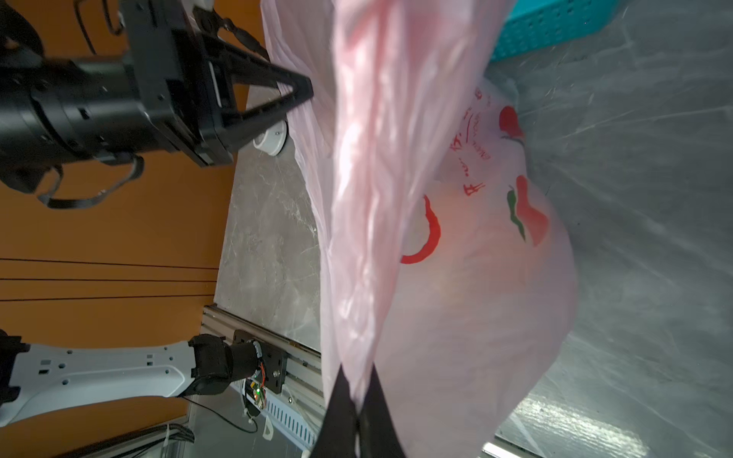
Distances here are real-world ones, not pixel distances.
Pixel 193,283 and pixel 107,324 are 0.189 m apart.
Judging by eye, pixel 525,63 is 0.306 m from the camera.
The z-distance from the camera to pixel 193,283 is 0.734 m.
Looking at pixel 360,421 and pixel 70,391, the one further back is pixel 70,391.
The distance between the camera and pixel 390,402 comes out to 0.129 m.
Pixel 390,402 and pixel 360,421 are 0.074 m apart.
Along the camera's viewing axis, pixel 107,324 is 0.605 m out.
